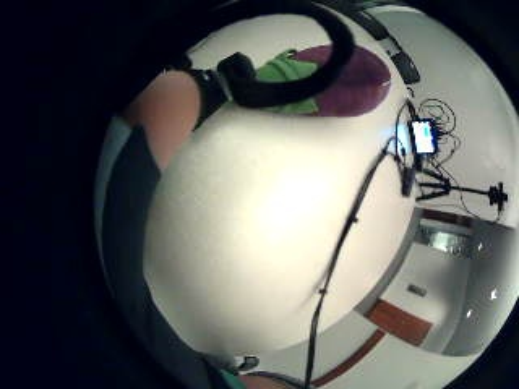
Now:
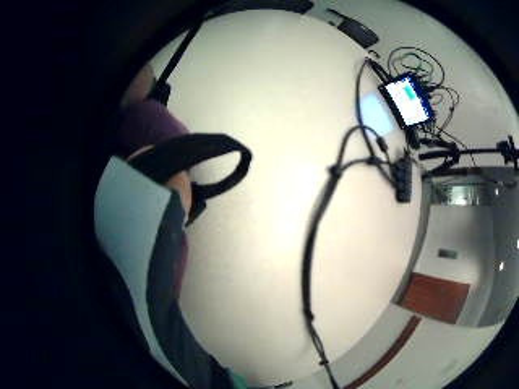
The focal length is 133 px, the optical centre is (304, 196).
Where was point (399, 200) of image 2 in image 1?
[403, 192]
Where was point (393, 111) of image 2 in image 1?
[412, 139]
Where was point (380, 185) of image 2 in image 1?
[396, 175]
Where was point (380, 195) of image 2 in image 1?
[396, 180]
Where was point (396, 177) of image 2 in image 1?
[405, 177]
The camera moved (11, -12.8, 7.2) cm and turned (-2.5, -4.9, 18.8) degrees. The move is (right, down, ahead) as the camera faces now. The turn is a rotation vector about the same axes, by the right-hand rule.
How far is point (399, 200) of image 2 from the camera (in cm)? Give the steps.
In image 1: (403, 192)
Lens distortion: too large to triangulate
Depth ≈ 21.7 cm
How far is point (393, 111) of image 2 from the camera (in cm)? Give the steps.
In image 1: (412, 139)
Lens distortion: too large to triangulate
Depth ≈ 23.6 cm
